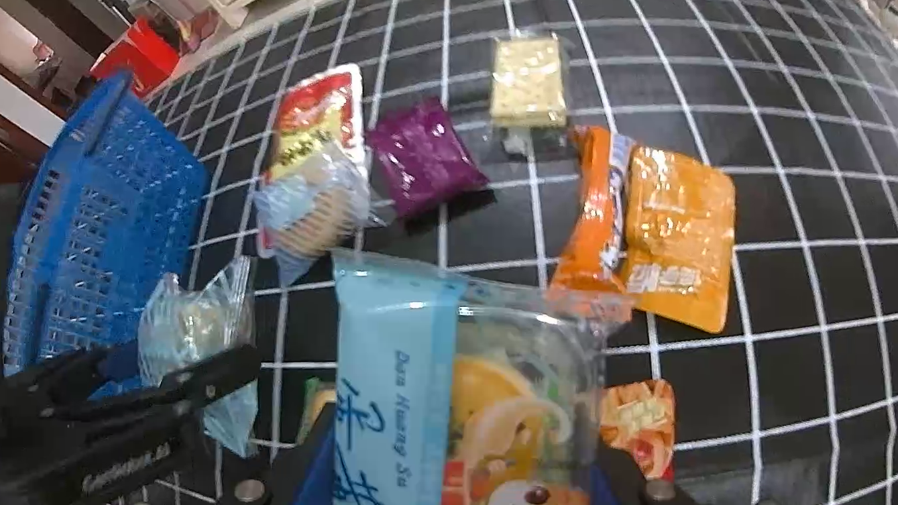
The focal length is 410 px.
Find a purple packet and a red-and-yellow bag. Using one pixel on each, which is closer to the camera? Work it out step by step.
Purple packet: at (423, 164), depth ≈ 22.3 cm
Red-and-yellow bag: at (320, 120), depth ≈ 25.2 cm
Depths: 22.3 < 25.2
Closer to the camera: purple packet
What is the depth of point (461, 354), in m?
0.095
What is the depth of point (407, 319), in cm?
9.7
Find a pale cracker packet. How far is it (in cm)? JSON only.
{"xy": [529, 81], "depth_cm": 21.0}
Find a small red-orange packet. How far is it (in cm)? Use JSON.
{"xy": [641, 425], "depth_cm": 15.3}
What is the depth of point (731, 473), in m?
0.144
